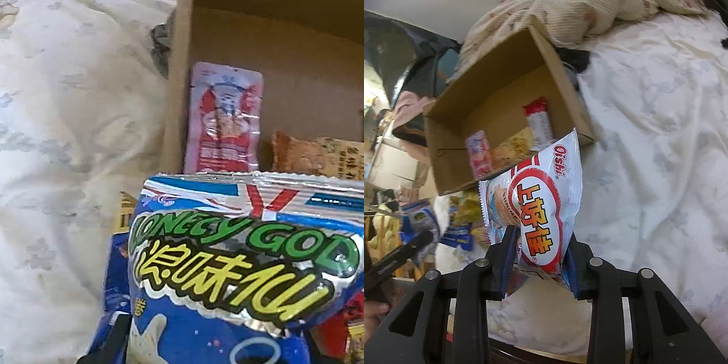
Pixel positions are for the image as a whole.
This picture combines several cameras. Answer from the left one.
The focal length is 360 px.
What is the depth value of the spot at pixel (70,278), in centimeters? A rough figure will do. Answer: 22
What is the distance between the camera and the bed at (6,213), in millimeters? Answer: 236
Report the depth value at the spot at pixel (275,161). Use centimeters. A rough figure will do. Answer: 27
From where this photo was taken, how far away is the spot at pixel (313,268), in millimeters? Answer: 74
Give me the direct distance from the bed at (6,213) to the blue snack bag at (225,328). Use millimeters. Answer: 214
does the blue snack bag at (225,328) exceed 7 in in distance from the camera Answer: no
